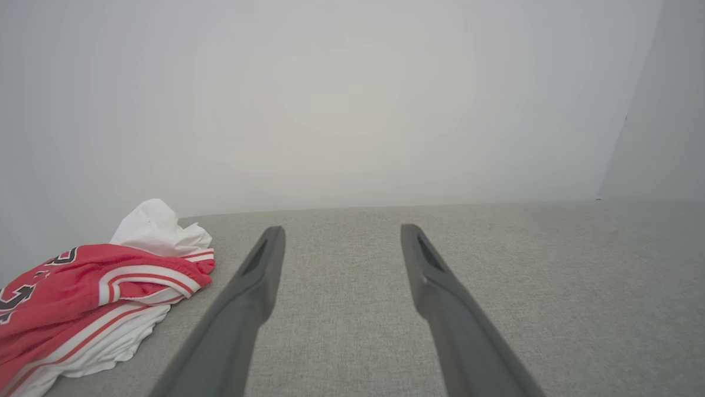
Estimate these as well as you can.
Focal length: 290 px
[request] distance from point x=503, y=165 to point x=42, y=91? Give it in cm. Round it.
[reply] Looks like 92cm.
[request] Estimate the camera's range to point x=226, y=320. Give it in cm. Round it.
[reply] 7cm from the camera.
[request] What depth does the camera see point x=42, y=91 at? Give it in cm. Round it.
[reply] 48cm, roughly.
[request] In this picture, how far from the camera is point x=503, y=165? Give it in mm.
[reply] About 645mm from the camera.
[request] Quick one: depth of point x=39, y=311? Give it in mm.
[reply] The depth is 209mm.
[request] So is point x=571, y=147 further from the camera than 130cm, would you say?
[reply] No
